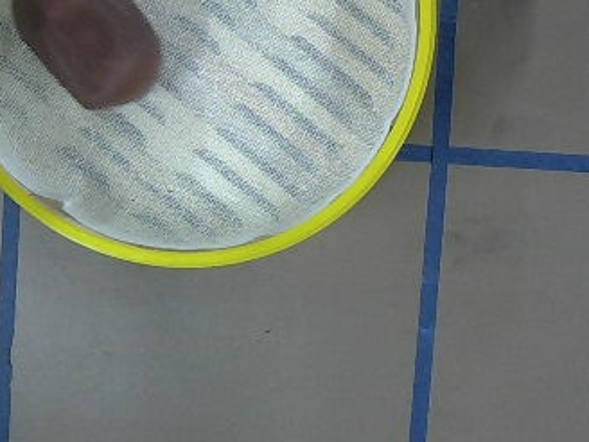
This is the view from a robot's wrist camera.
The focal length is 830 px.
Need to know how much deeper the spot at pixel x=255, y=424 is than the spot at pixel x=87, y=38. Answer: 13.9 centimetres
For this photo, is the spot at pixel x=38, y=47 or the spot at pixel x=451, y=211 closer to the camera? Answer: The spot at pixel x=38, y=47
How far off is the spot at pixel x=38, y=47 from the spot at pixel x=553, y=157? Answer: 28.0 centimetres
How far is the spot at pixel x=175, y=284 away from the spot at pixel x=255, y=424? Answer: 9.5 centimetres
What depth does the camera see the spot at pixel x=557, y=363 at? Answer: 47.7 centimetres
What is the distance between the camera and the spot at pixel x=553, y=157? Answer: 46.5 centimetres
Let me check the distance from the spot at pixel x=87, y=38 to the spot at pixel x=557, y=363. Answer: 31.4 centimetres
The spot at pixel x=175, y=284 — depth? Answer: 49.0 centimetres
